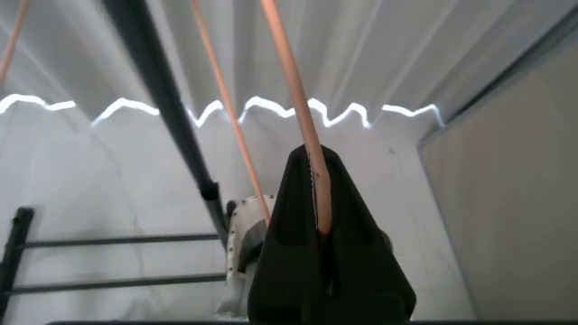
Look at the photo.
<question>Estimate the true distance between the surface at <176, 207> and the surface at <332, 123>. Answer in a sentence.</question>
<answer>Between the surface at <176, 207> and the surface at <332, 123>, the distance is 766 mm.</answer>
<question>distance from the surface at <470, 126> to the surface at <425, 116>? Answer in a sentence.</question>
<answer>The vector from the surface at <470, 126> to the surface at <425, 116> has a length of 327 mm.</answer>
<question>Seen from the camera, which is farther off, the surface at <332, 123> or the surface at <470, 126>? Answer in a sentence.</question>
<answer>Comparing the surface at <470, 126> and the surface at <332, 123>, the more distant object is the surface at <332, 123>.</answer>
<question>How far does the surface at <147, 201> sit from the surface at <215, 260>? Answer in a sentence.</question>
<answer>The segment joining the surface at <215, 260> and the surface at <147, 201> has a length of 345 mm.</answer>
